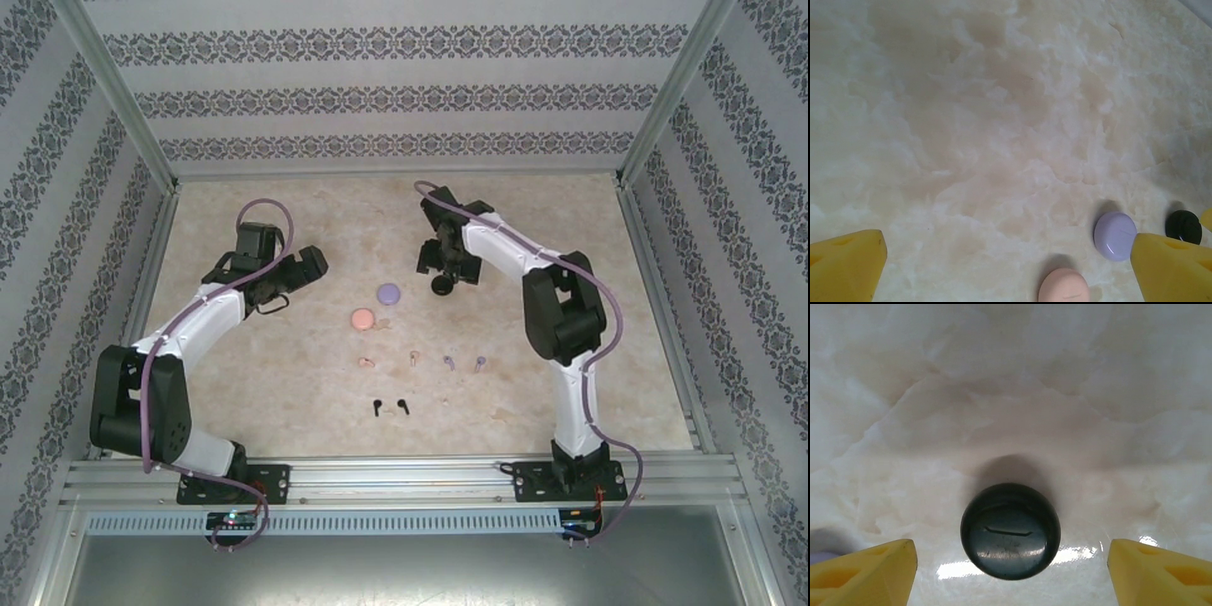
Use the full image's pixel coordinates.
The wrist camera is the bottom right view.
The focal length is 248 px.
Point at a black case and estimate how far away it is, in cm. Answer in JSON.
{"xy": [1010, 530], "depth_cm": 11.2}
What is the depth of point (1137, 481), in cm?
12.3
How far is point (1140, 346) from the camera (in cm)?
10.9
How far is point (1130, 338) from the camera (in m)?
0.108
